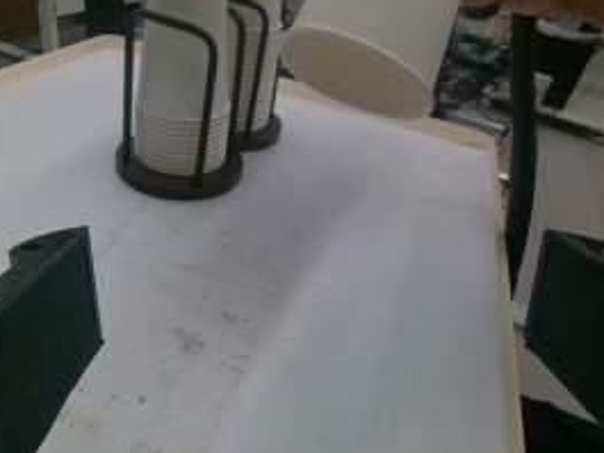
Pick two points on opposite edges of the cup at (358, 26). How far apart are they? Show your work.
Actual size ≈ 5.8 cm
Opposite edges: (302, 11), (442, 49)
Size in pixels = √((442 - 302)² + (49 - 11)²) = 145 px
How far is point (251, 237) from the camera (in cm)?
36.2
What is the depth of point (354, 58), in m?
0.19
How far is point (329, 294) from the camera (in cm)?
32.4
